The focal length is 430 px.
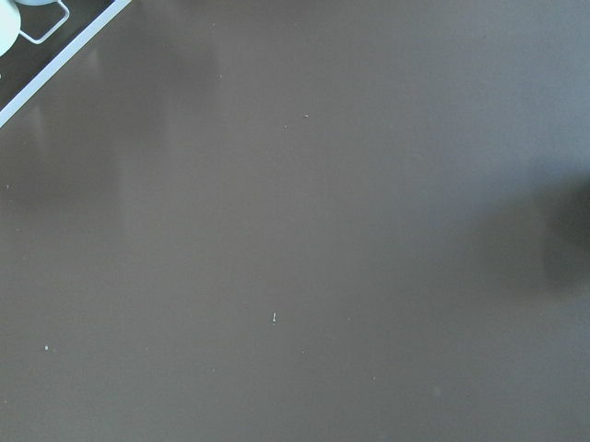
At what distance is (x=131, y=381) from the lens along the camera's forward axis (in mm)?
389

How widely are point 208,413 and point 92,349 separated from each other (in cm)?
12.1

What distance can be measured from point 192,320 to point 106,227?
11.8cm

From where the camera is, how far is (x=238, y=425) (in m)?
0.390

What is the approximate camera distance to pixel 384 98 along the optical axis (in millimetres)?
420

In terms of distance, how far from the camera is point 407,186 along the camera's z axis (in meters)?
0.414

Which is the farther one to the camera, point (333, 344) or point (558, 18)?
point (558, 18)

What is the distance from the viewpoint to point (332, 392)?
1.300ft

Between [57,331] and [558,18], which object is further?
[558,18]

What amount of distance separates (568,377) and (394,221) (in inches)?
8.76

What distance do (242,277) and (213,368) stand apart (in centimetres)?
8.7

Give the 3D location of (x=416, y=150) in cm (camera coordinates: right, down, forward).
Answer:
(11.7, -7.1, 41.7)

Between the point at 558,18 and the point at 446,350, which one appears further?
the point at 558,18

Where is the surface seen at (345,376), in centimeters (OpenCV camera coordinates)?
(4.6, 14.2, 39.8)

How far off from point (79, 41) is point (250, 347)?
33.2 cm

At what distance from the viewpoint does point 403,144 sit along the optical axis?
16.42 inches

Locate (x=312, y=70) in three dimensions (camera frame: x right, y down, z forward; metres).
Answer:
(0.017, -0.150, 0.419)

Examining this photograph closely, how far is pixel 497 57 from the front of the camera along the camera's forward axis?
0.428 m

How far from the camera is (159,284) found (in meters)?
0.397

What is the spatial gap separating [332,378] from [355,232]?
5.40 inches

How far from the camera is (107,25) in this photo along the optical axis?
0.413m
